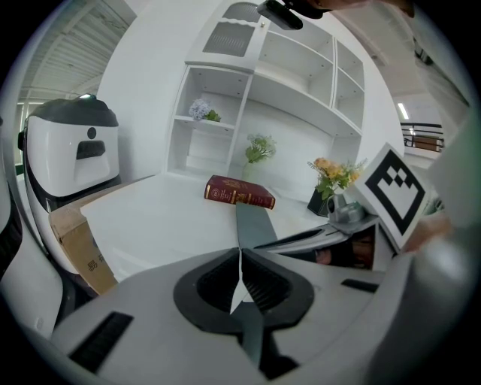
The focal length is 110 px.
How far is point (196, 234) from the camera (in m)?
0.197
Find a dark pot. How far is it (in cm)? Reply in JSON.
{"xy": [318, 204], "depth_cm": 45.7}
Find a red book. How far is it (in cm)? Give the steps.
Position in the image: (221, 189)
Edges: (206, 186), (274, 198)
Apparent size = sqrt((274 - 206)^2 + (198 - 186)^2) = 69 px
True size: about 21.6 cm
Depth = focal length * true size / apparent size = 110 * 21.6 / 69 = 34.4 cm
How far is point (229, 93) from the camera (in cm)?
53.1
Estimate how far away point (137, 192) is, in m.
0.262
